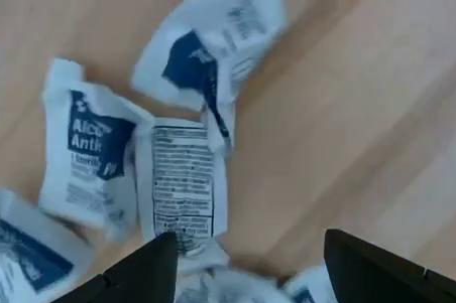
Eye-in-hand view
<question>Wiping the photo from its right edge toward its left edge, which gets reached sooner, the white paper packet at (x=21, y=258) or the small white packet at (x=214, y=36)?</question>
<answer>The small white packet.</answer>
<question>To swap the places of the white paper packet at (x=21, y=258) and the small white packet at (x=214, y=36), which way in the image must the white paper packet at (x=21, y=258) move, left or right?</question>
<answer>Right.</answer>
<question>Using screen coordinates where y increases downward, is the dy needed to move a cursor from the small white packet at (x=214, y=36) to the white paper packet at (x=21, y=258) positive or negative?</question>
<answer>Positive.</answer>
